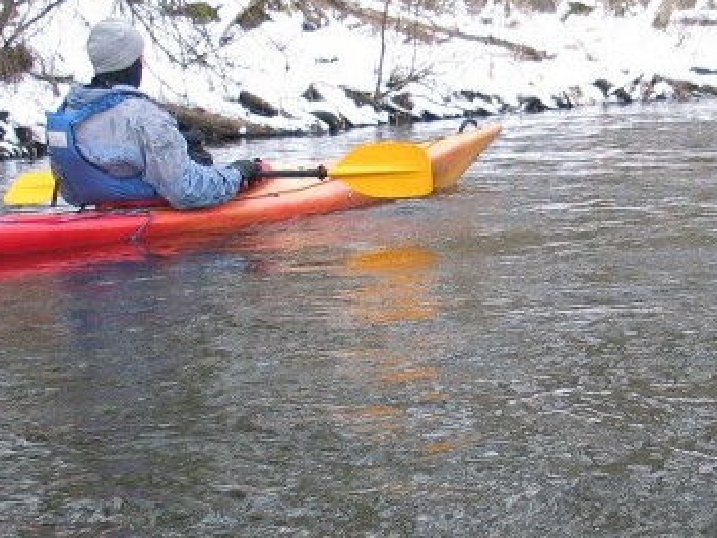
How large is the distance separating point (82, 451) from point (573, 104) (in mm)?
15844

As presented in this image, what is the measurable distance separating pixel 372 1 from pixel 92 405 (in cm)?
1510

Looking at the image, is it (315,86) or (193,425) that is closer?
(193,425)

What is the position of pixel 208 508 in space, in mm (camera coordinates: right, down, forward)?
(-349, 562, 3286)

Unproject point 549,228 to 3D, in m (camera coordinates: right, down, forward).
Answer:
(1.01, -0.22, 7.34)

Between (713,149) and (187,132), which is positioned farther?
(713,149)

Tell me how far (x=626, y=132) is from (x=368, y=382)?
9.97 m

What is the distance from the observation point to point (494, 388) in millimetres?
4173

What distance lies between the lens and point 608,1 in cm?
2349

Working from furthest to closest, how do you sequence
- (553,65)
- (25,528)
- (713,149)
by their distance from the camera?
(553,65), (713,149), (25,528)

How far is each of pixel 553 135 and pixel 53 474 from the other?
10.8 metres

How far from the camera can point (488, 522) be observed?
3.08 m

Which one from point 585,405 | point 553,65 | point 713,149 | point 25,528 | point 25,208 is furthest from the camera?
point 553,65

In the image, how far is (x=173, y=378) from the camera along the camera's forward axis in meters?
4.58

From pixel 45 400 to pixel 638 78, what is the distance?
55.6 feet

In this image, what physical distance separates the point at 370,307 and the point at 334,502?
2284 millimetres

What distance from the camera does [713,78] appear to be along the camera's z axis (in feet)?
69.0

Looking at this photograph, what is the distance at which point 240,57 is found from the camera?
1572cm

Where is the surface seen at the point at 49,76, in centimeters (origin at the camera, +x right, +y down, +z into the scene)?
(-301, -188, 1431)

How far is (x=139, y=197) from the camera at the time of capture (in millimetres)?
7334

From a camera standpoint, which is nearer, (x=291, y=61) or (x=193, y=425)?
(x=193, y=425)

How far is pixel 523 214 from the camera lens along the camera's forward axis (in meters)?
7.93

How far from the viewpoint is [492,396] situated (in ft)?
13.4
